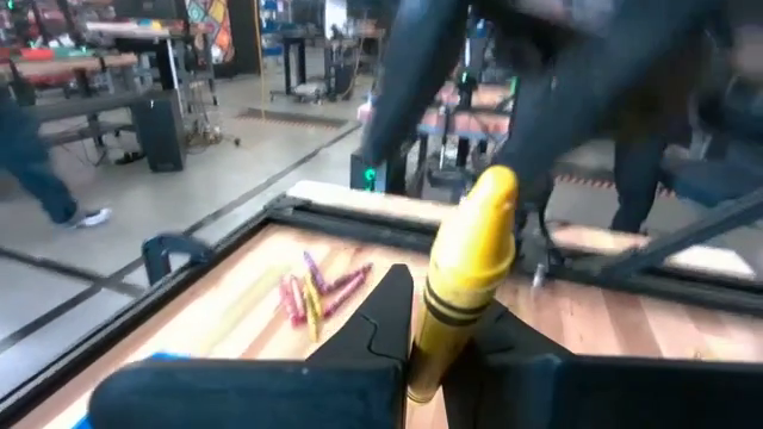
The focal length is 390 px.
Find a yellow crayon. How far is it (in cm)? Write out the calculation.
Position in the image: (472, 248)
Edge pixels: (428, 272), (493, 296)
Size in pixels = sqrt((493 - 428)**2 + (296 - 272)**2) = 69 px
Actual size ~ 1.0 cm
Distance from the camera = focal length * actual size / size in pixels = 390 * 1.0 / 69 = 5.7 cm
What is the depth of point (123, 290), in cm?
179.0
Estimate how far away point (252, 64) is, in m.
5.60
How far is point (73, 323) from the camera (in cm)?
158.1
